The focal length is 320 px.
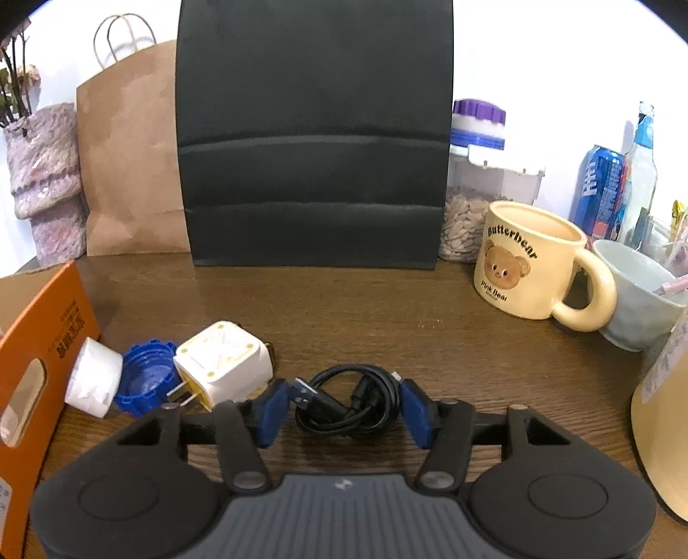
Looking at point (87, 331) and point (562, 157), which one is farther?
point (562, 157)

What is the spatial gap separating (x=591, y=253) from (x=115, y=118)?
20.57 inches

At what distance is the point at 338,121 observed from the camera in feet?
0.789

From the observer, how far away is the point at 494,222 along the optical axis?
239 mm

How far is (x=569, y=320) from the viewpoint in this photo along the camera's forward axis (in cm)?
22.1

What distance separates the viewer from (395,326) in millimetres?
239

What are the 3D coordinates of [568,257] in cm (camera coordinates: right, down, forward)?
(17.9, -4.3, 20.7)

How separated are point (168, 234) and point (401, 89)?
29.7cm

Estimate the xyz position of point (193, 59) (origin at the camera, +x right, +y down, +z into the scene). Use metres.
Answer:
(-0.140, -0.233, 0.202)

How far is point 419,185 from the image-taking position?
26.8 cm

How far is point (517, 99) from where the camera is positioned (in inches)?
11.82

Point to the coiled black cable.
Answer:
(348, 400)

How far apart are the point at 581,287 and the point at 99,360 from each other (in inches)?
16.63

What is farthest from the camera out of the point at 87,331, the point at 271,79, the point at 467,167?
the point at 467,167

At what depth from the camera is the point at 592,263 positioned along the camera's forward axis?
0.194m

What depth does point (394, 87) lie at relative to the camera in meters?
0.220

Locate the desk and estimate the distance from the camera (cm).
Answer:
(344, 310), 25.5 cm

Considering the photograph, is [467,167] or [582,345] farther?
[467,167]

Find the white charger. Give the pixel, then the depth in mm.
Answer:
[224, 361], 159 mm

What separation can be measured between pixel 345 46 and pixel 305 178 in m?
0.129
